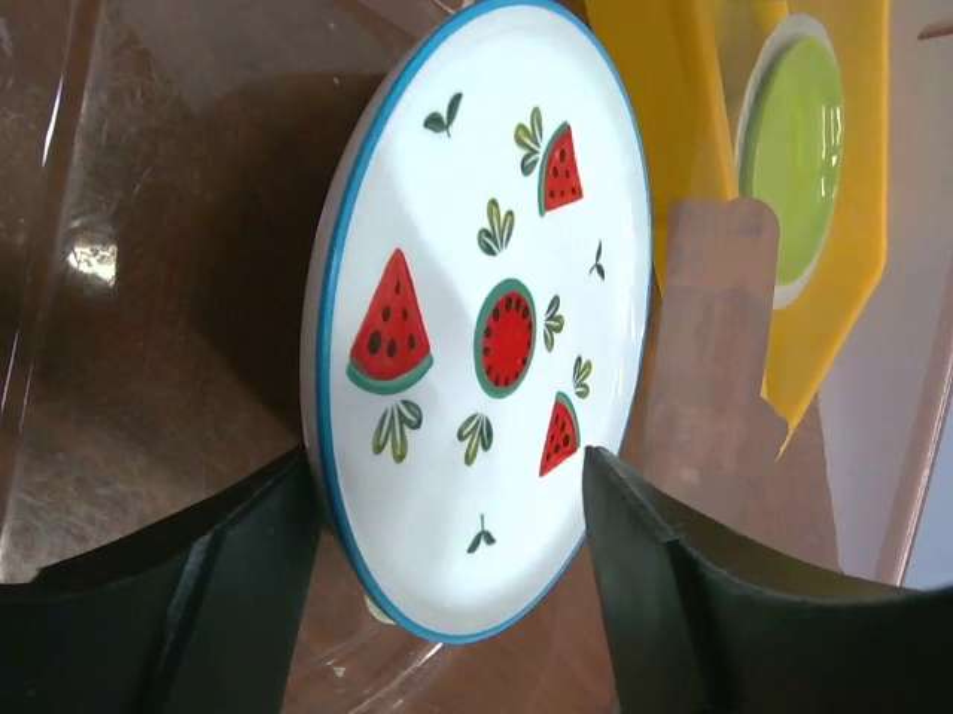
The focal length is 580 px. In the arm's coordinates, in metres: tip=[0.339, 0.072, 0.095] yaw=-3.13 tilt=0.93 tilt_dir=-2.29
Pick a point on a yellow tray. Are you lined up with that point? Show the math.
Yellow tray: pixel (682, 52)
Where the gripper would land if lowered straight down: (411, 439)
Error right in the picture ≈ 0.152 m
Error up in the picture ≈ 0.135 m
Picture right, in the arm's axes = (cos(yaw), sin(yaw)) = (cos(-3.13), sin(-3.13)) = (-1.000, -0.012)
Picture up, in the arm's axes = (-sin(yaw), cos(yaw)) = (0.012, -1.000)
Move = error right * picture right + error up * picture up = 0.152 * (-1.000, -0.012) + 0.135 * (0.012, -1.000) = (-0.150, -0.137) m
Target = tip + move = (0.339, 0.072) + (-0.150, -0.137) = (0.189, -0.065) m
Length of the move = sqrt((-0.150)^2 + (-0.137)^2) = 0.203 m
Lined up (within 0.02 m)? 0.203 >= 0.02, so no
